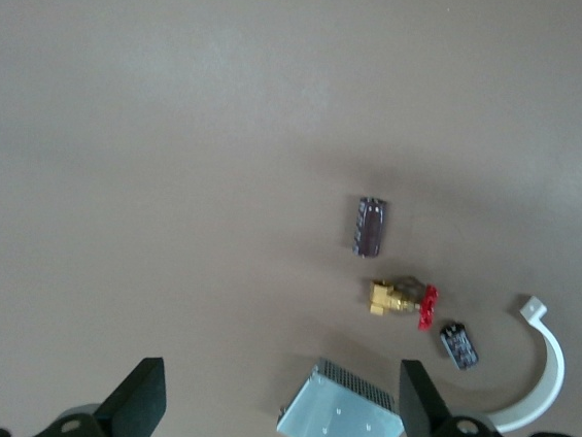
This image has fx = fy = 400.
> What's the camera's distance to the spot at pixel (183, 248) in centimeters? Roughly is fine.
49 centimeters
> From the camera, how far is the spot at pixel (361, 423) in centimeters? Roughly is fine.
47 centimeters
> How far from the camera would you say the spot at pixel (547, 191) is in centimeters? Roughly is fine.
42 centimeters
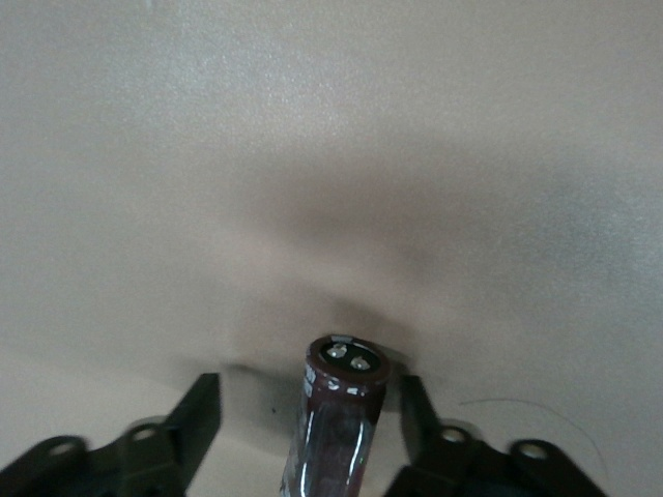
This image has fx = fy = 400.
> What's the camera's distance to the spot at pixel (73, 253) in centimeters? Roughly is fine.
16 centimeters
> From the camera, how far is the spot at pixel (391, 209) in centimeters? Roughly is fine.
14 centimeters
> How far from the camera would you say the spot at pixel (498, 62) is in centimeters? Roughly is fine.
13 centimeters
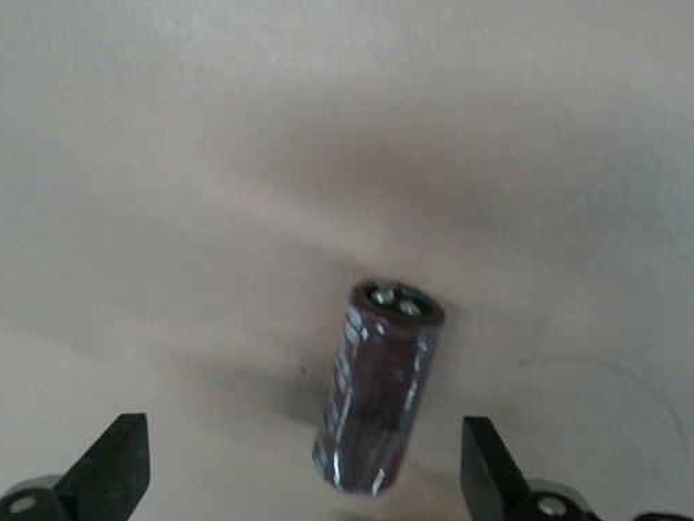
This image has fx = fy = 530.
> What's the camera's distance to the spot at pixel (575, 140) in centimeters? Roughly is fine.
16 centimeters
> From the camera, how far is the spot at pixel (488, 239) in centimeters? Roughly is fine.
17 centimeters
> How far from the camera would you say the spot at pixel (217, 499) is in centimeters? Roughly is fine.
21 centimeters
